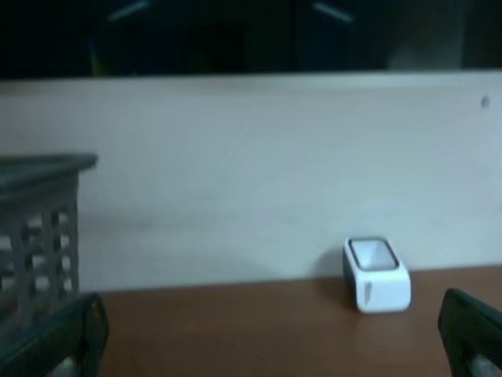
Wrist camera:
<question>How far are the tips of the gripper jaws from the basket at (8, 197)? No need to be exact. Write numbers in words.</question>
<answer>twenty-two centimetres</answer>
